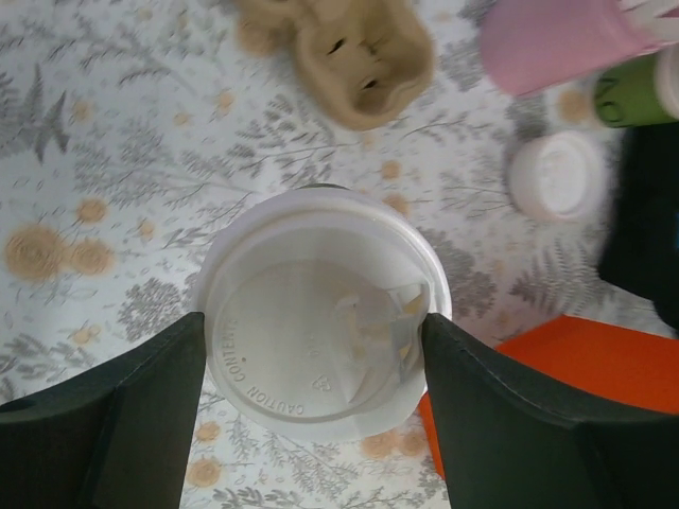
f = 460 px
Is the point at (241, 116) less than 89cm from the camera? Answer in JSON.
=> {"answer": true}
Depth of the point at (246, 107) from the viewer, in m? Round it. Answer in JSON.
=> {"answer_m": 0.41}
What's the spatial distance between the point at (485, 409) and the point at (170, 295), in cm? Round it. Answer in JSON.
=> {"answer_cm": 35}
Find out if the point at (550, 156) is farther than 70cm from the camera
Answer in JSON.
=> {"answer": false}
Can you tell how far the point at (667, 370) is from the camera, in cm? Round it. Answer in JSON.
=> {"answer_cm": 39}
